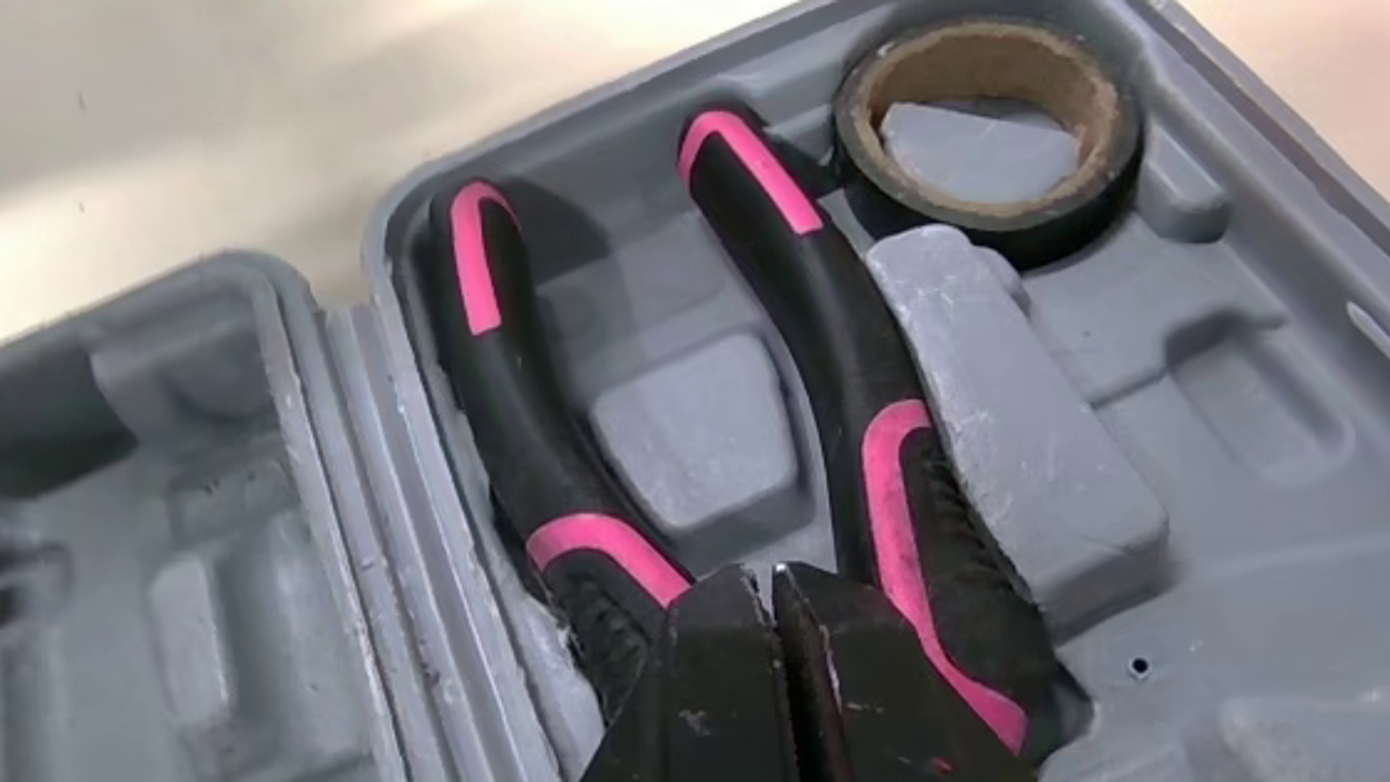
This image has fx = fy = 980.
**Looking at the picture, what's the actual width of the tape roll at (981, 58)? Answer in centimetres.**
~4.4 cm.

